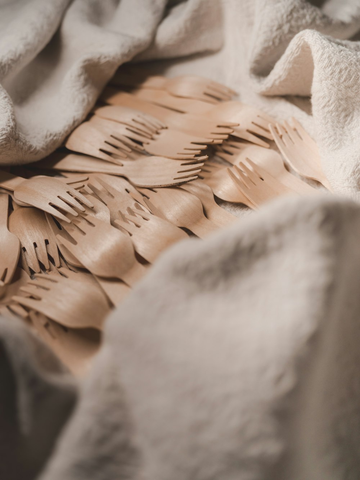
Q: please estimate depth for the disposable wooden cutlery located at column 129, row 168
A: 41cm, roughly.
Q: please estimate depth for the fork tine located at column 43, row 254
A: 36cm, roughly.
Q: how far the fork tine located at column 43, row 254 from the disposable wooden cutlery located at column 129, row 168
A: Somewhere around 10cm.
